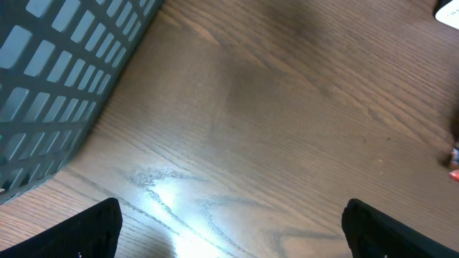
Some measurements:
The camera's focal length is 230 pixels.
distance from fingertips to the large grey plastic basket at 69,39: 18.0 centimeters
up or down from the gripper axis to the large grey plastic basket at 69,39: up
